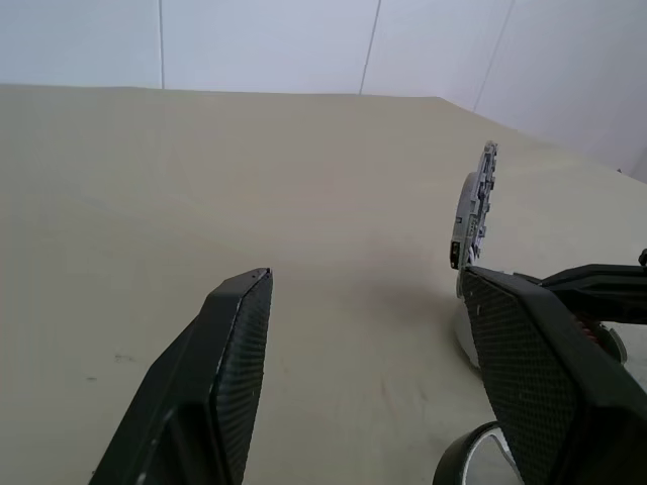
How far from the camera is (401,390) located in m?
0.207

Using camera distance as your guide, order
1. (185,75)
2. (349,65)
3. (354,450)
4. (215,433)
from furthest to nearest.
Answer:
(349,65) → (185,75) → (354,450) → (215,433)

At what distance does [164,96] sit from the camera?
548mm

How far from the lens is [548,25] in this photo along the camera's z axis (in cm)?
85.1

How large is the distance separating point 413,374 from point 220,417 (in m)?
0.173

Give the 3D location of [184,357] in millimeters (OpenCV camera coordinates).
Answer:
(-23, 18, 66)

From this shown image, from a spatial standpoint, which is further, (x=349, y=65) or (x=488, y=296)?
(x=349, y=65)

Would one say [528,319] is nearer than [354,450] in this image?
Yes

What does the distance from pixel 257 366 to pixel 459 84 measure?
89.6 centimetres

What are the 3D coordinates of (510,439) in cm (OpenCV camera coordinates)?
(3.7, 3.8, 7.9)

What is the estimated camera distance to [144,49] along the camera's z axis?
0.496 m

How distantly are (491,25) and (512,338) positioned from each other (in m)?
0.916

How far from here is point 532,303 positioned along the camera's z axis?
74mm

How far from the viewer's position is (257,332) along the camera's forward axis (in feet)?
0.276

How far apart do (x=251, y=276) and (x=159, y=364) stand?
0.031 metres

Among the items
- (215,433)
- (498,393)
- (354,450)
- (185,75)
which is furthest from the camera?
(185,75)

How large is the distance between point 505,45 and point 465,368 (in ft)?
2.771

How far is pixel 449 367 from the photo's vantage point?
0.737ft

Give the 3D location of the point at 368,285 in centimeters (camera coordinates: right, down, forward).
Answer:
(2.9, 2.6, 26.9)

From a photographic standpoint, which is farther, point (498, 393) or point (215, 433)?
point (498, 393)

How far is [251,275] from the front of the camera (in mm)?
94

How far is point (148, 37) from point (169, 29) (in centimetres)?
2.9

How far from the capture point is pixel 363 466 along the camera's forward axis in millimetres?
169
